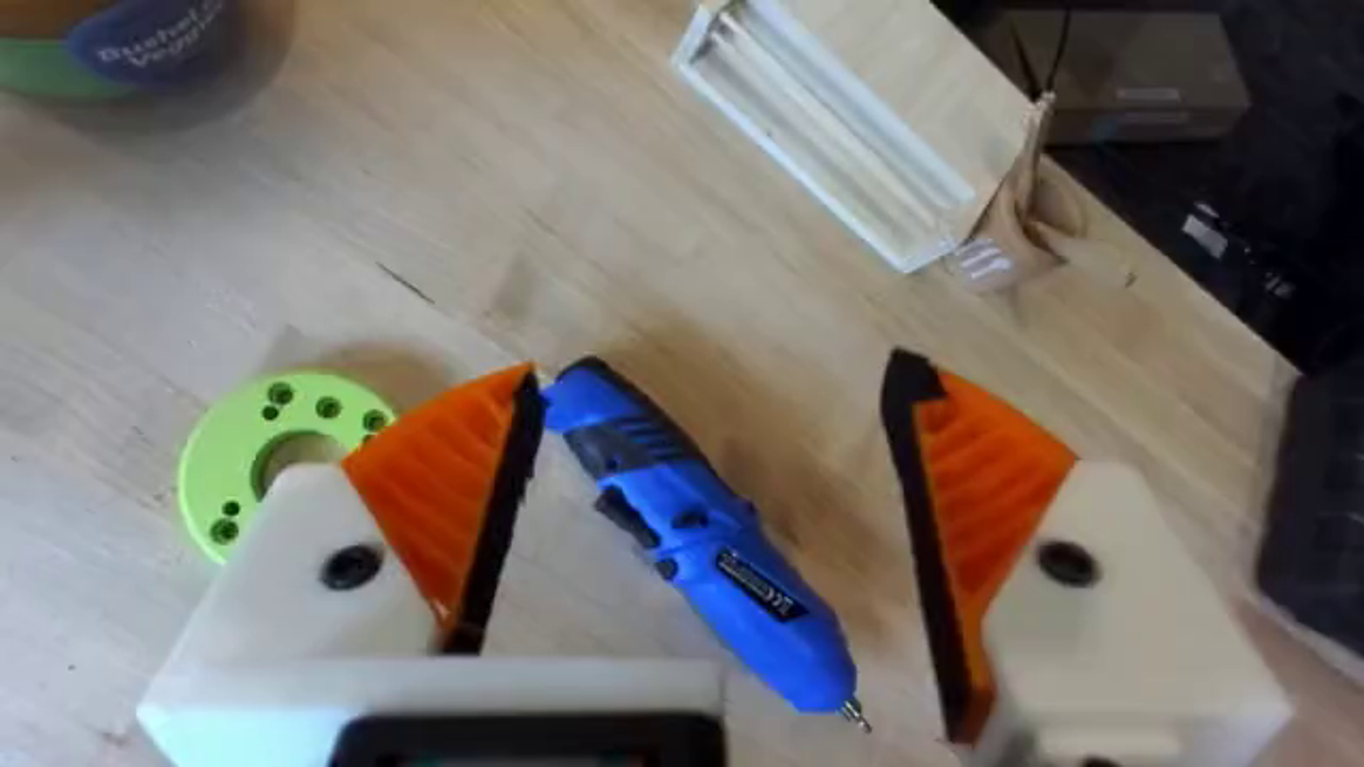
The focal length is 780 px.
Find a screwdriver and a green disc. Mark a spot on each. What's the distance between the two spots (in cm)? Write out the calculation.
Screwdriver: pixel (693, 531), depth ≈ 32.5 cm
Green disc: pixel (269, 435), depth ≈ 32.4 cm
Gap in the image plane ≈ 18.1 cm
Depth gap = 32.5 − 32.4 = 0.1 cm
Straight-line distance = √(gap in the image plane² + depth gap²) = √(18.1² + 0.1²) = 18.1 cm
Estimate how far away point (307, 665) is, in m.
0.100
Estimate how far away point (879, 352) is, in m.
0.461
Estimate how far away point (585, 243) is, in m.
0.416
